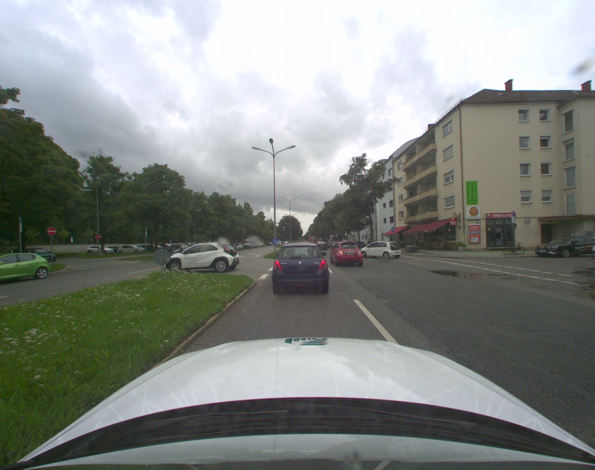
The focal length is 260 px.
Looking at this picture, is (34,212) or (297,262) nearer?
(297,262)

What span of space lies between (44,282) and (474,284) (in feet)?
60.0

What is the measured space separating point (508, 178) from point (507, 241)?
6.23 m

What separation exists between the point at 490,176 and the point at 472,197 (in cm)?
278

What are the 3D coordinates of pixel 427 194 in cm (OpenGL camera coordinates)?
(1653, 509, -3290)

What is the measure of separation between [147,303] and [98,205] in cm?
3922

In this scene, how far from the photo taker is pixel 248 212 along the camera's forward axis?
76293 millimetres

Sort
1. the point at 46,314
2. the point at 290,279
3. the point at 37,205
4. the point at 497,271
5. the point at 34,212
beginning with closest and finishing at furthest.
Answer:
the point at 46,314, the point at 290,279, the point at 497,271, the point at 37,205, the point at 34,212

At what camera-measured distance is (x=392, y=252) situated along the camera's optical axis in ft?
69.4

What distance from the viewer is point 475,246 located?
84.5 feet

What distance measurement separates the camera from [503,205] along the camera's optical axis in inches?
1017

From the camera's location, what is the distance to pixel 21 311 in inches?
202

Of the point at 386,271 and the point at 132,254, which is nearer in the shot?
the point at 386,271

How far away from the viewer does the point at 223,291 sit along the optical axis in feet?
21.1

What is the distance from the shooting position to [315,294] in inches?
279

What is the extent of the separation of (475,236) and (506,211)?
411 cm

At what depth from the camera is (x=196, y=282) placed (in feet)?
25.4

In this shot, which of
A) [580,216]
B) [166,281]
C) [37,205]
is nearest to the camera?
[166,281]

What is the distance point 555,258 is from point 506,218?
1019cm

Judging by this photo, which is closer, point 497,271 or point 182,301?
point 182,301

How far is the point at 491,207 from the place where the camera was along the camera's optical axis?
25.9 m

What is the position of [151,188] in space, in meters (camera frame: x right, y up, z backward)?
(-17.29, 5.39, -31.23)

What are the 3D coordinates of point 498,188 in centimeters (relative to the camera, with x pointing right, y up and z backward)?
(2019, 463, -2590)
